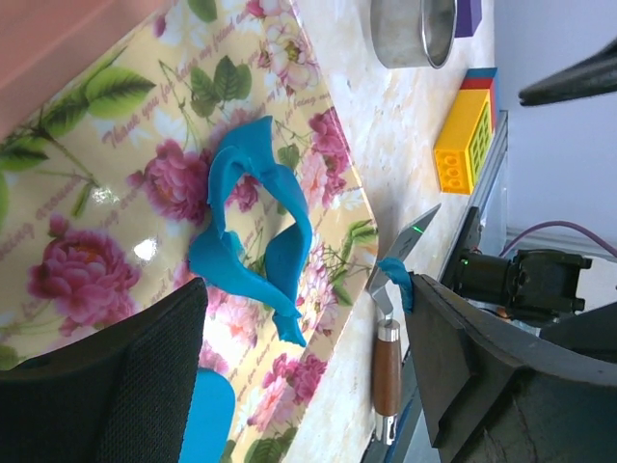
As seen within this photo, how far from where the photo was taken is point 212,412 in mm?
189

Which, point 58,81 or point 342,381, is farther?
point 342,381

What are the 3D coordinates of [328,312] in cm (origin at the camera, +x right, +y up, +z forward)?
(1.3, -5.3, 27.6)

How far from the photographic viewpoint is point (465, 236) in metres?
0.552

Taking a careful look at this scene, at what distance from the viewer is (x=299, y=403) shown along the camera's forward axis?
249 millimetres

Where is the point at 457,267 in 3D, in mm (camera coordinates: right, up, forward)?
(190, -46, 528)

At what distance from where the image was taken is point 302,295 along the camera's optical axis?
247 millimetres

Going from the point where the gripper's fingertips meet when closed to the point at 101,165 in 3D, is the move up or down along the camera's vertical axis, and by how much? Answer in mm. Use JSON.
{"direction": "up", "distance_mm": 41}

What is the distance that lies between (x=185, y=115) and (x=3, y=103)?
8.1 centimetres

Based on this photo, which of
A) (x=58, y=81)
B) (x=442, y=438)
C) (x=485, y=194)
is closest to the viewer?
(x=58, y=81)

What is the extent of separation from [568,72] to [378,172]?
213 mm

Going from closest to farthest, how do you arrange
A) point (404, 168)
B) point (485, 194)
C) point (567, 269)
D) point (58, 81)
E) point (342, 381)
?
point (58, 81)
point (342, 381)
point (404, 168)
point (567, 269)
point (485, 194)

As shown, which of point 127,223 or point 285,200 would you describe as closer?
point 127,223

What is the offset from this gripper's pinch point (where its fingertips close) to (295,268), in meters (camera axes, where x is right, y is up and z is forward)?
(-0.007, 0.001, 0.056)

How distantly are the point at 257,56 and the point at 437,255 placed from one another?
362mm

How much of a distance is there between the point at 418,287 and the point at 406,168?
248 mm

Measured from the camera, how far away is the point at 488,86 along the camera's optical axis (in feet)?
1.467

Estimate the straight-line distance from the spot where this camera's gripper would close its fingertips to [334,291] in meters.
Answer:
0.136

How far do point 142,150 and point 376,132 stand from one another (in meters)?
0.198

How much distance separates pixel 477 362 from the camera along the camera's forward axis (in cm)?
8.6

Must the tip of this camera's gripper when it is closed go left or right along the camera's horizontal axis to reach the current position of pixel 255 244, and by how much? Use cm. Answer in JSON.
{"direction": "left", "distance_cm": 2.7}

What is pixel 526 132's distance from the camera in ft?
2.304

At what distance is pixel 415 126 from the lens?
0.367 m

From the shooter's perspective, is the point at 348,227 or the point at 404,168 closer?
the point at 348,227

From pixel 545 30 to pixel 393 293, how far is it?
1.511 ft

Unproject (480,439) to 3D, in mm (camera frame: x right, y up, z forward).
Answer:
(36, -43, 85)

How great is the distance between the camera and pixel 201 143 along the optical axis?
0.166m
